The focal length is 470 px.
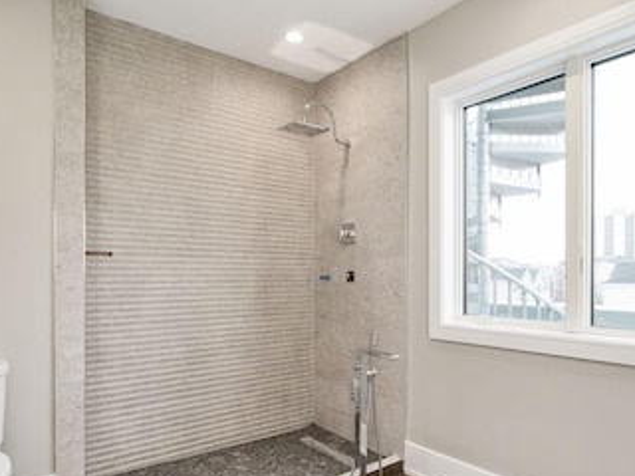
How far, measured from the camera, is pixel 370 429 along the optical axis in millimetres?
2968

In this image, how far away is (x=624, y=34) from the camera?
1903mm

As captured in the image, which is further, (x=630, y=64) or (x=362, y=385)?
(x=362, y=385)

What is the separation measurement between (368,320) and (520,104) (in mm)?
1563

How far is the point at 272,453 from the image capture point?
9.70 ft

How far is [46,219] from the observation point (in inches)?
99.4

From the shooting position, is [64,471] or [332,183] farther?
[332,183]

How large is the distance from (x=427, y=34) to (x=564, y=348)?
190cm

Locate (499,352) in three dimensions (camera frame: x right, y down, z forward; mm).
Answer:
(933, 586, 2251)

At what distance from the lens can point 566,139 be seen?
211 cm

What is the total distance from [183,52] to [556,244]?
2.50 m

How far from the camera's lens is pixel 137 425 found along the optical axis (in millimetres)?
2819

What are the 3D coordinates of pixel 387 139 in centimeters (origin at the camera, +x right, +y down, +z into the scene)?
(47, -60, 297)

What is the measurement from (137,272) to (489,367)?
6.84 ft

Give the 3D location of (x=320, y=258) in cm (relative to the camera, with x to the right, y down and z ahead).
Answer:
(5, 18, 352)

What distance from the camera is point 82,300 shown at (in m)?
2.57

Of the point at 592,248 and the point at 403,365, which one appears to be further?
the point at 403,365

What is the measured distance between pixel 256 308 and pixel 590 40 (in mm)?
2464

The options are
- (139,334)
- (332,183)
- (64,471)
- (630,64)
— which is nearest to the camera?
(630,64)

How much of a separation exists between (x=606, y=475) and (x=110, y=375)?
2.58 metres

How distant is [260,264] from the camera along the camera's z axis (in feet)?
11.0

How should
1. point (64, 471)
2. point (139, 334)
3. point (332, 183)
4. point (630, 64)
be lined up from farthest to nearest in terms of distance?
point (332, 183)
point (139, 334)
point (64, 471)
point (630, 64)

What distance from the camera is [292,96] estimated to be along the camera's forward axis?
3591 millimetres
